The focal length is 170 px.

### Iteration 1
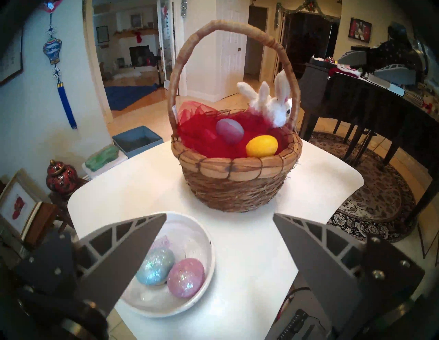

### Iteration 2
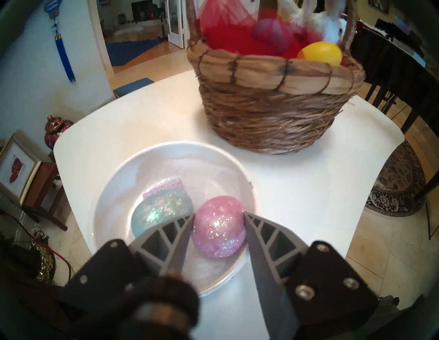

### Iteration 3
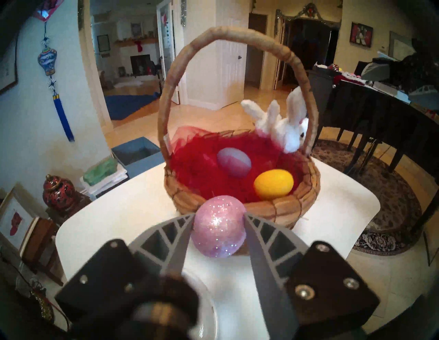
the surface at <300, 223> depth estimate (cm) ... 31.0
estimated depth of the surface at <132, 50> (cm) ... 415.1
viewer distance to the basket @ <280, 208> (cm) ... 18.0
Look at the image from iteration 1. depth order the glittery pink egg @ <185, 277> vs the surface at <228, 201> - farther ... surface at <228, 201>
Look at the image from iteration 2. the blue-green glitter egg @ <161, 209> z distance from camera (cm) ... 12.4
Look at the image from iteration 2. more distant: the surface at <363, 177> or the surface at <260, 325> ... surface at <363, 177>
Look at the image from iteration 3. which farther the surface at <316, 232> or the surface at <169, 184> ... surface at <316, 232>
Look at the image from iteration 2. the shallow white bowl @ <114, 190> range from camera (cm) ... 14.7
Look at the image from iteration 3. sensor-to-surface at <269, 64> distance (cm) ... 399.2
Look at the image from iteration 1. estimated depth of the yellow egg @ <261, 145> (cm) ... 25.4
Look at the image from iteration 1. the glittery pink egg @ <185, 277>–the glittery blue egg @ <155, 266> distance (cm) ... 4.1
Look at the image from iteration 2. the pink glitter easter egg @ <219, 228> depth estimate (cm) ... 10.7
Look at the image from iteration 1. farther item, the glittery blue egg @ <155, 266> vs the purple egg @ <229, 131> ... purple egg
